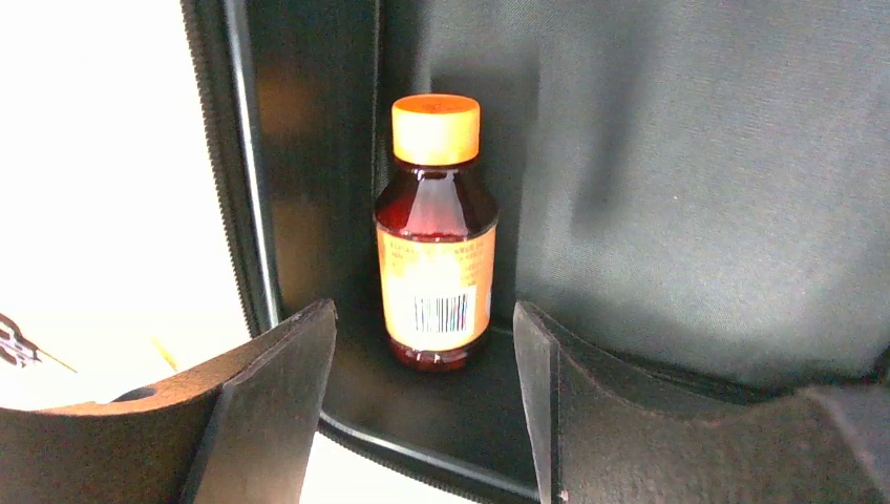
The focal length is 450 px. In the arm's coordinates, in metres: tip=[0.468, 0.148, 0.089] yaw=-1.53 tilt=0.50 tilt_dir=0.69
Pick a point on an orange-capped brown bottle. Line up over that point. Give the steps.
Orange-capped brown bottle: pixel (437, 207)
Going straight down, the gripper lands at: (430, 297)
Gap right in the picture ~ 0.001 m
Gap up in the picture ~ 0.032 m
Picture right, in the arm's axes = (cos(yaw), sin(yaw)) = (cos(-1.53), sin(-1.53)) = (0.041, -0.999)
Picture up, in the arm's axes = (-sin(yaw), cos(yaw)) = (0.999, 0.041)
Move = gap right * picture right + gap up * picture up = 0.001 * (0.041, -0.999) + 0.032 * (0.999, 0.041) = (0.032, 0.000) m
Goal = tip + move = (0.468, 0.148) + (0.032, 0.000) = (0.500, 0.148) m
Distance to move = sqrt(0.032**2 + 0.000**2) = 0.032 m
Lined up already (within 0.02 m)? 0.032 >= 0.02, so no
